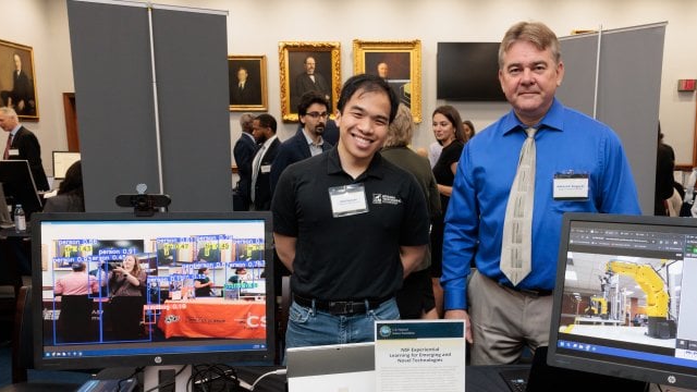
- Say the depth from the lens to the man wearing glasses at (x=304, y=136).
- Roughly 3.325 m.
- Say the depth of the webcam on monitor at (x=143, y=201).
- Roughly 1.327 m.
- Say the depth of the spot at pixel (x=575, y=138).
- Roughly 1.679 m.
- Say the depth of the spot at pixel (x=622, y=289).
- Roughly 1.307 m.
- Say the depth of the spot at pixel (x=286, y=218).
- Roughly 1.731 m.
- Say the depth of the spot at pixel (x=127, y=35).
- Roughly 2.767 m.
